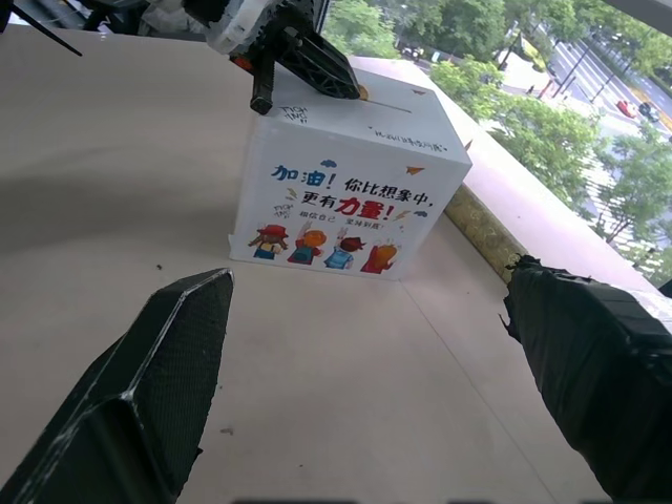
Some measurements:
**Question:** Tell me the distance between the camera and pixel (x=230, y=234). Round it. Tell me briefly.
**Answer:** In camera coordinates, pixel (x=230, y=234) has a depth of 39 cm.

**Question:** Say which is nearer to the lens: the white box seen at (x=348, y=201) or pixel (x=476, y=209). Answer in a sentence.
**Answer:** Out of the white box seen at (x=348, y=201) and pixel (x=476, y=209), closest to the camera is the white box seen at (x=348, y=201).

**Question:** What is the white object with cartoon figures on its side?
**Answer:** It is a white box printed with Chinese text and colorful cartoon children.

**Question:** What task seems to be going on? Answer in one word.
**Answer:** Grasping

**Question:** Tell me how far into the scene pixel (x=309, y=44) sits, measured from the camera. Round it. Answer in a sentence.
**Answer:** Seen from the camera, pixel (x=309, y=44) lies at a depth of 31 cm.

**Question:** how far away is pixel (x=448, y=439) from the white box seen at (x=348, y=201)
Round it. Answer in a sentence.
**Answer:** As the crow flies, the white box seen at (x=348, y=201) to pixel (x=448, y=439) is 21 cm.

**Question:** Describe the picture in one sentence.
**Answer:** A white box with Chinese writing and cartoon figures sits on a pale surface with a black gripper above it, two dark gripper fingers in the foreground, and trees and a road visible outside.

